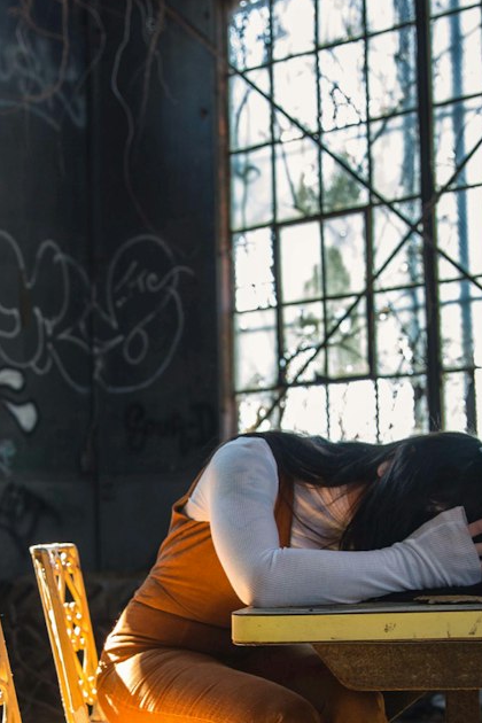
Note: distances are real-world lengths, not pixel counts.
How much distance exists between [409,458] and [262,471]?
0.90 feet

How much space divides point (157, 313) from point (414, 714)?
3680mm

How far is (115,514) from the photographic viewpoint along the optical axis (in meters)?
8.98

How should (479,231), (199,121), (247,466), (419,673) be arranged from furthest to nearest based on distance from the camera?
(199,121), (479,231), (247,466), (419,673)

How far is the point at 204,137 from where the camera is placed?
29.4ft

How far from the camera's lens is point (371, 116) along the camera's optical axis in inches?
323

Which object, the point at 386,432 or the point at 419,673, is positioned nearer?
the point at 419,673

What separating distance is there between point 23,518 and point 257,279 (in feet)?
7.81

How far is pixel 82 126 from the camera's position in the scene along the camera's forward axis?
9607 mm

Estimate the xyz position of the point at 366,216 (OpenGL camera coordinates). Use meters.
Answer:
(0.84, 0.95, -8.16)

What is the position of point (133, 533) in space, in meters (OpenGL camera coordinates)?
(-0.80, -1.28, -8.87)

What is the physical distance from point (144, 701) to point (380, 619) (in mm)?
688

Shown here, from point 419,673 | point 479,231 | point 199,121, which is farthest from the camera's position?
point 199,121

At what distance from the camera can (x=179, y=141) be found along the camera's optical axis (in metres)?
9.11

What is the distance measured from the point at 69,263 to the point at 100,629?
309cm

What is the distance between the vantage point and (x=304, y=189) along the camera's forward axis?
8512mm

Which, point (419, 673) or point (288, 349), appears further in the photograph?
point (288, 349)

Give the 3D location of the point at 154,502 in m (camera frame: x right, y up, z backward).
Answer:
(-0.64, -1.04, -8.80)

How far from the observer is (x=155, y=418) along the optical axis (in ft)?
29.1

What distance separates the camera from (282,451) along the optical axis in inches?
91.2

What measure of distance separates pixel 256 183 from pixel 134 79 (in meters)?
1.41

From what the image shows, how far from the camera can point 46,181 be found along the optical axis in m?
9.24

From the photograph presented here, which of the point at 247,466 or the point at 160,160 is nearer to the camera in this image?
the point at 247,466
